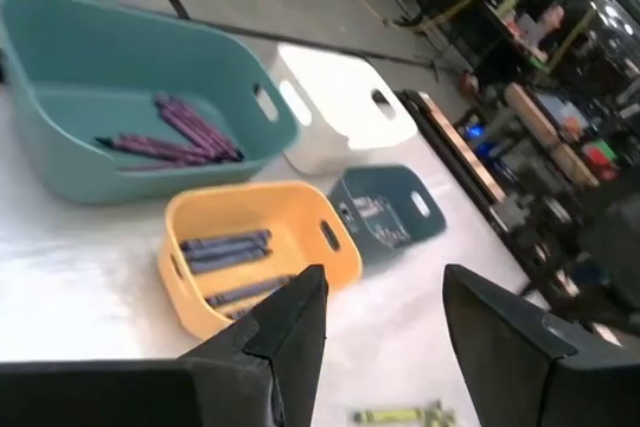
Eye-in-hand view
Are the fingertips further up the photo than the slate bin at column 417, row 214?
no
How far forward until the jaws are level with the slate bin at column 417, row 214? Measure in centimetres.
39.1 cm
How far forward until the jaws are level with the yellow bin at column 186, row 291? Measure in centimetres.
12.5 cm
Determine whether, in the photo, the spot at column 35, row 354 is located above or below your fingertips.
below
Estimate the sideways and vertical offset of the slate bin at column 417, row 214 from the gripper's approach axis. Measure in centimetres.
8.0 cm to the right and 11.7 cm down
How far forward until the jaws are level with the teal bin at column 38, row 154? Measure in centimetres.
15.2 cm
